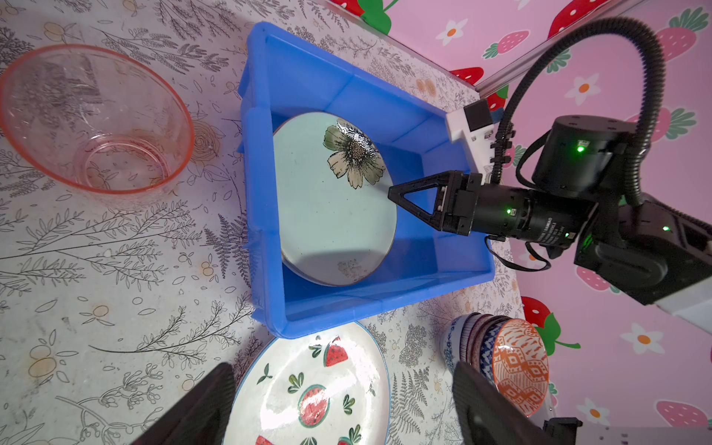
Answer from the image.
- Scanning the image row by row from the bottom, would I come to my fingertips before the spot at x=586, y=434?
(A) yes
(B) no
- (B)
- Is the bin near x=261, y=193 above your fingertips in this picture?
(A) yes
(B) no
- (A)
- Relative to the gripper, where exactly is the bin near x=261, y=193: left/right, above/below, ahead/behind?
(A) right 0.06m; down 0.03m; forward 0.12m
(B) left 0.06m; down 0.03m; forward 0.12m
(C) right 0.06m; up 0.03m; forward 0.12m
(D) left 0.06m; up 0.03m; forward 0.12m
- (D)
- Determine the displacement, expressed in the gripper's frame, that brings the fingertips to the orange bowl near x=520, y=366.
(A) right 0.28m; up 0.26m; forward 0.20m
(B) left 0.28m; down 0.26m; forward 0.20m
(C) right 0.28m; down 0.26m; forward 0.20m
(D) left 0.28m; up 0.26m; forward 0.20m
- (C)
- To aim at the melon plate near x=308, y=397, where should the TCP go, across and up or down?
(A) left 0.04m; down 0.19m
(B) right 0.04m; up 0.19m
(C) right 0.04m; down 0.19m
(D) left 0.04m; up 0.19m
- (A)
